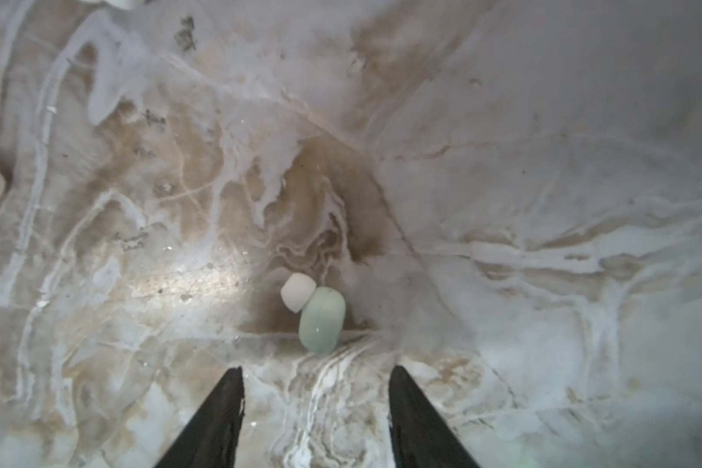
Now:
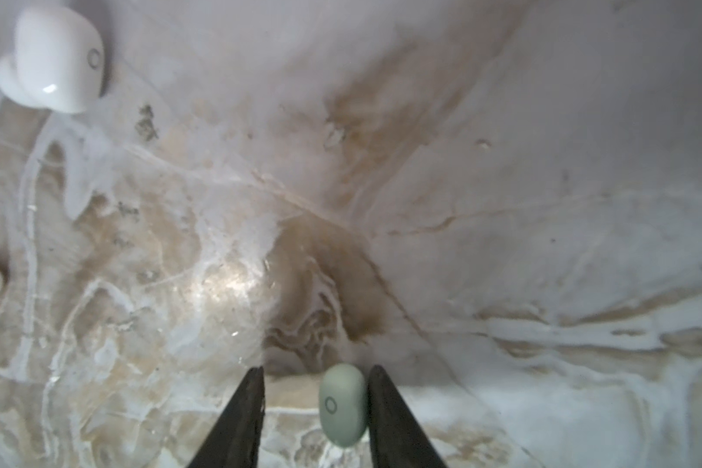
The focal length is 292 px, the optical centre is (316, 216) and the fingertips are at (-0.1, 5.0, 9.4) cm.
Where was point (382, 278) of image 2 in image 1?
[385, 200]
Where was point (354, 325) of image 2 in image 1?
[357, 246]
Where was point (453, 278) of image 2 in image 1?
[444, 203]
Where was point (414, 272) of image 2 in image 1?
[413, 196]
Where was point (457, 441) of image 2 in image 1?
[439, 364]
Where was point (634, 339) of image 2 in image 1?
[581, 263]
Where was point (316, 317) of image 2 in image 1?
[324, 237]
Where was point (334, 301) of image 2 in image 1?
[342, 221]
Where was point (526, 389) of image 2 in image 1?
[498, 310]
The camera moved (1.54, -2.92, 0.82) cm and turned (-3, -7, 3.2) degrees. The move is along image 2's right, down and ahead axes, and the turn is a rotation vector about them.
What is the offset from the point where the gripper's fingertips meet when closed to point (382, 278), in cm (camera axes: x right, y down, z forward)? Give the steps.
In image 1: (385, 200)
Lens distortion: small
Without the rotation = (385, 200) rotated by (3, 7, -3.2) degrees = (423, 179)
Disparity in y = 179 − 278 = -99 px
Pixels from centre = 179 − 216 = -37 px
Depth = (focal length × move down − pixels from centre × move ahead) / disparity = (292 × (-2.92) − (-37) × 0.82) / (-99) = (-852.64 − (-30.34)) / (-99) = -822.3 / (-99) = 8.3 cm
Right of the camera = (x − centre x) × depth / focal length = (382 − 316) × 8.3 / 292 = 1.9 cm
Down from the camera = (y − centre y) × depth / focal length = (278 − 216) × 8.3 / 292 = 1.8 cm
Offset = (right, down, depth) − fingertips = (1.9, 1.8, 8.3) − (-0.1, 5.0, 9.4) = (2.0, -3.2, -1.1) cm
Between the fingers? no
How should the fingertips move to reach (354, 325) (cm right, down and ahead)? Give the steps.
In image 1: (357, 246)
Lens distortion: small
Without the rotation = (357, 246) rotated by (3, 7, -3.2) degrees = (395, 228)
Disparity in y = 228 − 325 = -97 px
Pixels from centre = 228 − 216 = 12 px
Depth = (focal length × move down − pixels from centre × move ahead) / disparity = (292 × (-2.92) − 12 × 0.82) / (-97) = (-852.64 − 9.84) / (-97) = -862.48 / (-97) = 8.9 cm
Right of the camera ≈ 1.1 cm
Down from the camera ≈ 3.1 cm
Offset = (right, down, depth) − fingertips = (1.1, 3.1, 8.9) − (-0.1, 5.0, 9.4) = (1.2, -1.9, -0.5) cm
Between the fingers? no
